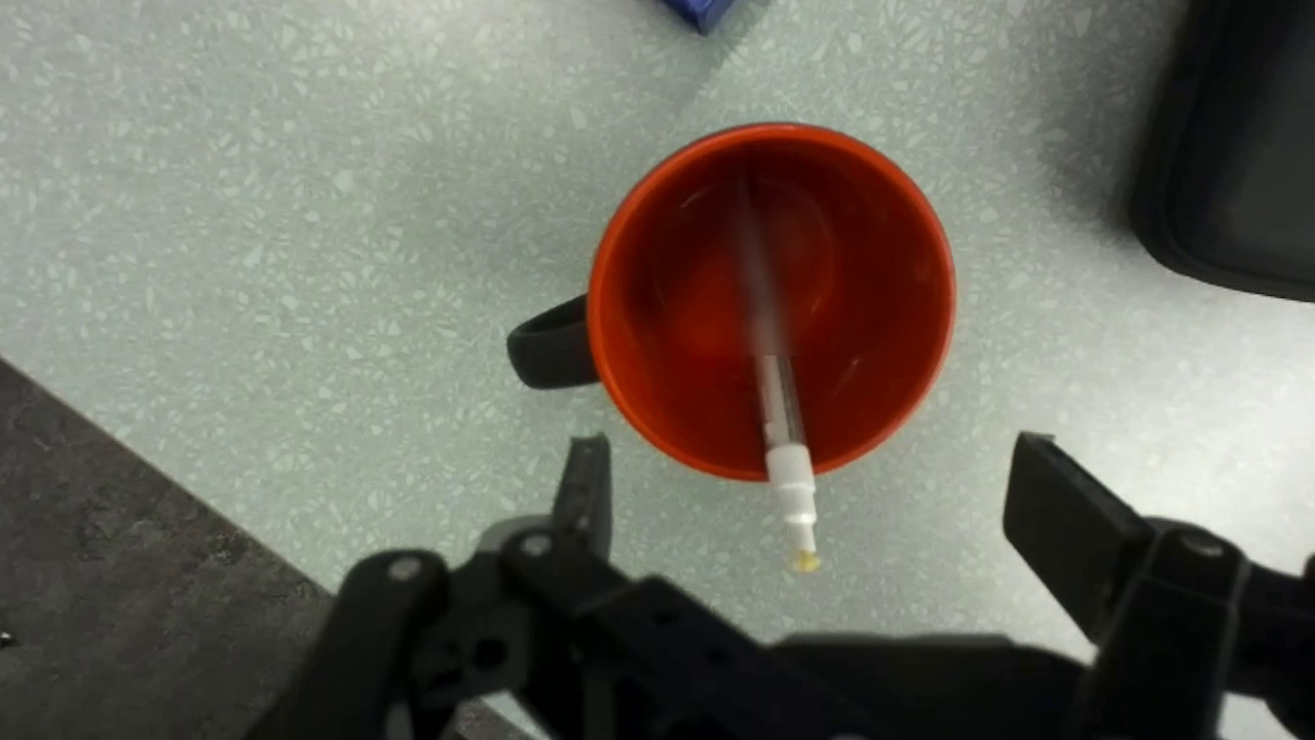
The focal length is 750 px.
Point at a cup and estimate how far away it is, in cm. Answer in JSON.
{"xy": [645, 335], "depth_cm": 23.0}
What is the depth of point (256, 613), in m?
1.18
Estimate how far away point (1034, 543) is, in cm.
14.9
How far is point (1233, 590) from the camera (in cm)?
10.2
